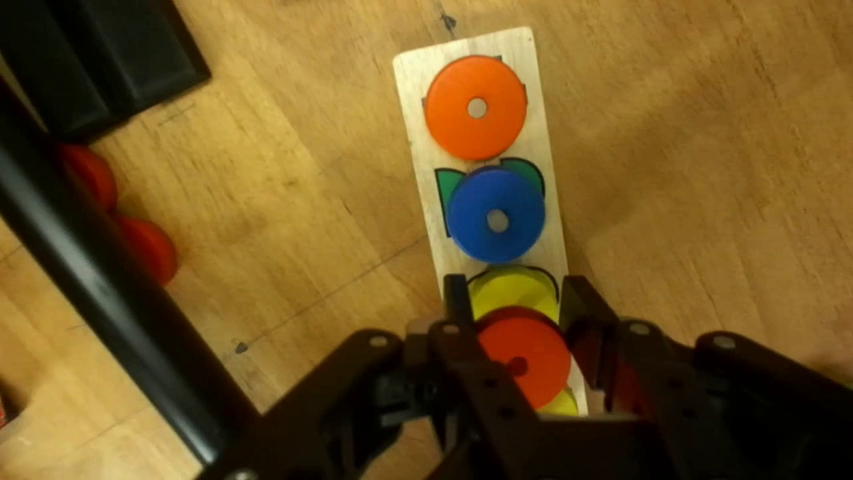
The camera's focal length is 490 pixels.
> Verify: width of the blue disc at <493, 189> > 20 millimeters? True or false?
True.
> The orange disc at <475, 135> less wide than 64 millimeters? True or false?
True.
> Range to the orange disc at <475, 135>?
184 millimeters.
